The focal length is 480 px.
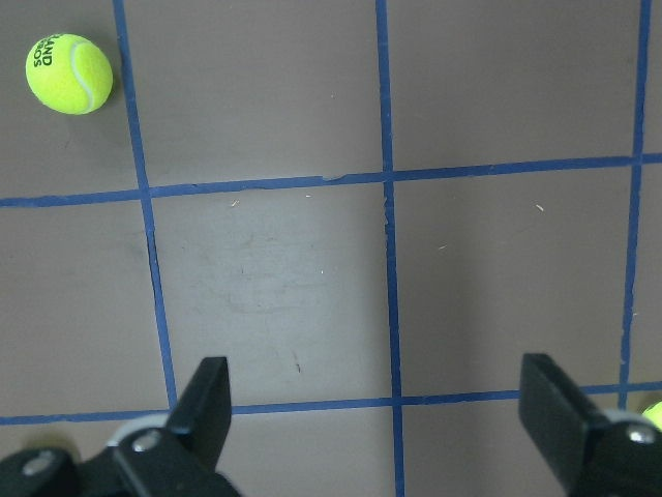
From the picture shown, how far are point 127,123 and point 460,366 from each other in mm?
409

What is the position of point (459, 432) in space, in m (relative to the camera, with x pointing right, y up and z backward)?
(0.134, -0.194, -0.511)

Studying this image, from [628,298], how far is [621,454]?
17.98 inches

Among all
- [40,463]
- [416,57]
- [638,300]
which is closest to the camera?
[40,463]

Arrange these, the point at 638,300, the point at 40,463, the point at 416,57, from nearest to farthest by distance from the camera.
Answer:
1. the point at 40,463
2. the point at 416,57
3. the point at 638,300

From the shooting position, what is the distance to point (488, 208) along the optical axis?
469 millimetres

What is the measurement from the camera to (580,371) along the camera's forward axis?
498 mm

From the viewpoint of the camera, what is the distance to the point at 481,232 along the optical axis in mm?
473

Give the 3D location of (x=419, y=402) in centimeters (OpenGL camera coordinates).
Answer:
(9.0, -16.0, -50.6)

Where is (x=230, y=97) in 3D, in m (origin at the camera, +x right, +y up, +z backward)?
(-0.098, 0.144, -0.453)

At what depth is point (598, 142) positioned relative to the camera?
1.499 ft

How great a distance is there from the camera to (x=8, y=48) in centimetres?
44.7

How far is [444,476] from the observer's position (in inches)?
20.49

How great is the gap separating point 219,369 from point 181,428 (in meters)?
0.027

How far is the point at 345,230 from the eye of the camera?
1.555ft

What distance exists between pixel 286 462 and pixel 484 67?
1.472ft

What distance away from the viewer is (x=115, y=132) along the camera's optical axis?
46.0 cm

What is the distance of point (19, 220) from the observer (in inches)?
18.72

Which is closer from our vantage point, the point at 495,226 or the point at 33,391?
the point at 495,226

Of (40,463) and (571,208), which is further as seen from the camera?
(571,208)

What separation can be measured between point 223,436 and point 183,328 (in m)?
0.387

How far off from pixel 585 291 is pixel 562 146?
14.7 cm
